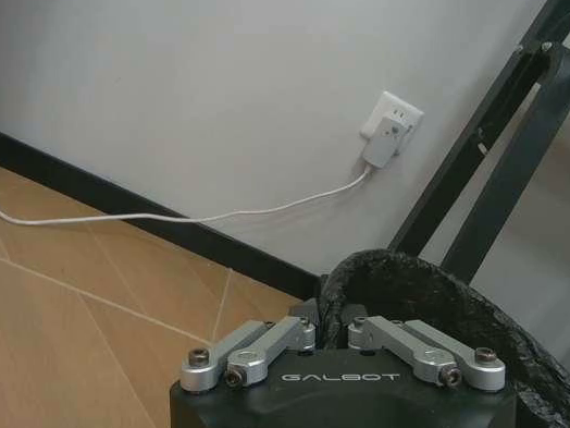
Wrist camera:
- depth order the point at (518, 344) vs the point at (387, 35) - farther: The point at (387, 35).
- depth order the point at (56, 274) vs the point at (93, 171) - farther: The point at (93, 171).
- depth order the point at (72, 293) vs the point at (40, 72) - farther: The point at (40, 72).
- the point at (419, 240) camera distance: 27.6 inches.
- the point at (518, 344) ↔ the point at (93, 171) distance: 29.4 inches.
